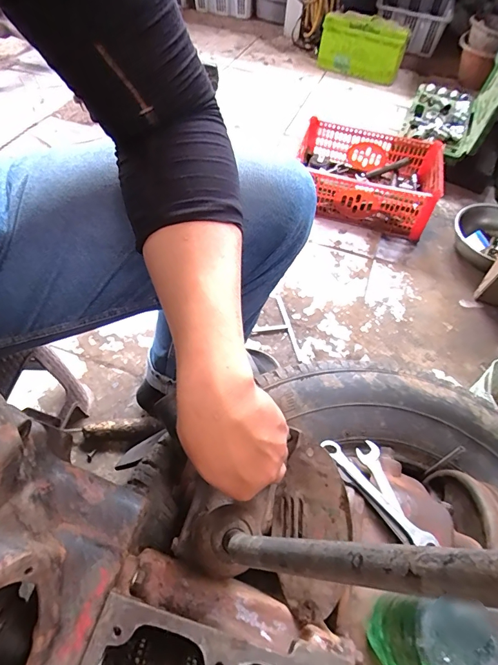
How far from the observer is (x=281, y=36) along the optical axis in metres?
1.548

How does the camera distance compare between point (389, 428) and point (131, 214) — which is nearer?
point (131, 214)

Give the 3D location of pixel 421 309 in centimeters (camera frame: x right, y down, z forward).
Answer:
(41.5, -5.5, 95.2)

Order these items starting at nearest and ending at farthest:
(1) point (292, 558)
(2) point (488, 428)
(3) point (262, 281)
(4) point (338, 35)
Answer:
(1) point (292, 558), (3) point (262, 281), (2) point (488, 428), (4) point (338, 35)

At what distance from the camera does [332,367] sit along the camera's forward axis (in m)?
0.641

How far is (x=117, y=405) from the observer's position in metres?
0.770

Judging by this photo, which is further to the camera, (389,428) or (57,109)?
(57,109)

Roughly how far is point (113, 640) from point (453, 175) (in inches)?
52.28

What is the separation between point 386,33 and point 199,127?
4.586 ft

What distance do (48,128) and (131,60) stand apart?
1147 mm

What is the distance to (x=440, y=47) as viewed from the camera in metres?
1.690

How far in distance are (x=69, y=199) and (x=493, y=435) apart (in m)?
0.641

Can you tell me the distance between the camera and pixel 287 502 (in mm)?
417

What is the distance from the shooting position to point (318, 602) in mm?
361

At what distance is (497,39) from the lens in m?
1.246

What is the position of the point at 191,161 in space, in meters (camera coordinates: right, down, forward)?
(-0.045, -0.132, 0.307)

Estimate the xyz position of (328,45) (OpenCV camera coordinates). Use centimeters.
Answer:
(28.9, -104.0, 143.4)

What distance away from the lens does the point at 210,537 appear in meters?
0.334

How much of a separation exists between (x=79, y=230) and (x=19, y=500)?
0.807ft

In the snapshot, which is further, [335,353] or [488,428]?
[335,353]

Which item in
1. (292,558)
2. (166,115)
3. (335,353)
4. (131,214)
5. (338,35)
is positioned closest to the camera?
(292,558)

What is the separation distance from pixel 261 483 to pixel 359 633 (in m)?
0.189

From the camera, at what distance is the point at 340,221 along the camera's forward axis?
1.100m
